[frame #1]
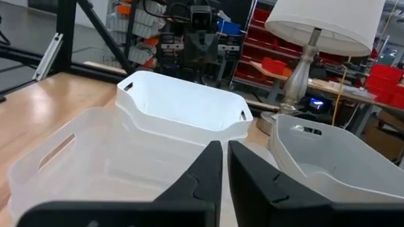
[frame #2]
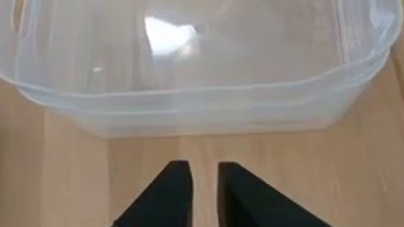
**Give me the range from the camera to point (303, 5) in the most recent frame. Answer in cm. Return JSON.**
{"result_cm": 34.2}

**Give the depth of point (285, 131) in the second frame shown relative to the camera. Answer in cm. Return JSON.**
{"result_cm": 31.3}

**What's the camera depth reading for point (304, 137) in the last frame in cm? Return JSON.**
{"result_cm": 31.2}

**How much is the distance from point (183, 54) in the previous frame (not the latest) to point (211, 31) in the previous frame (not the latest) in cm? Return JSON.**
{"result_cm": 8.1}

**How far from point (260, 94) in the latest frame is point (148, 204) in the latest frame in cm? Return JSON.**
{"result_cm": 18.2}

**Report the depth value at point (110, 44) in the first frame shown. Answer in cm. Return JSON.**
{"result_cm": 69.8}

